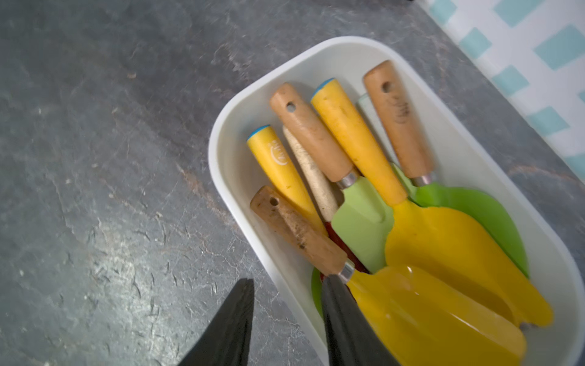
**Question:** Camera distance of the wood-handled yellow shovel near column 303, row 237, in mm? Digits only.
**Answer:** 149

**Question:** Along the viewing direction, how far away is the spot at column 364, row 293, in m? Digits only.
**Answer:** 0.142

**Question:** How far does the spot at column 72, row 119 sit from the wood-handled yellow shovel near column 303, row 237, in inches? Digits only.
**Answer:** 10.0

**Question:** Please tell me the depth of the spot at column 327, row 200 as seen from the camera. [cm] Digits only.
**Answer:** 17.0

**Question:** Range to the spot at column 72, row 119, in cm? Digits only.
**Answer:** 20.5

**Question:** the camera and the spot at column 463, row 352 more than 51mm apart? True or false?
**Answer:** true

